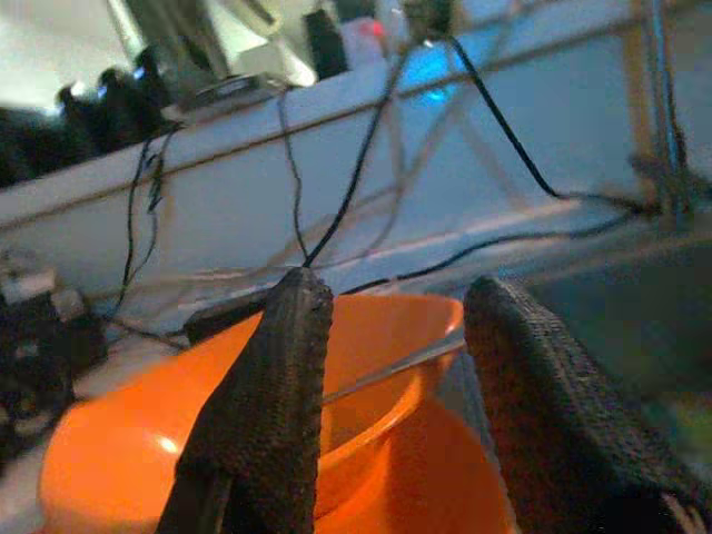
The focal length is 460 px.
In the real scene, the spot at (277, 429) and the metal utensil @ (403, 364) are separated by 128 mm, point to point.
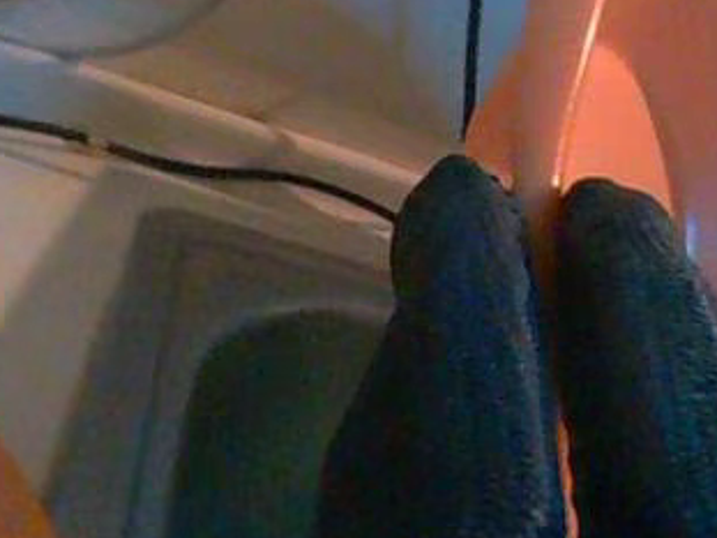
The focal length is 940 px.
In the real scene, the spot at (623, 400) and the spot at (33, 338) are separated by 292 mm, point to point.
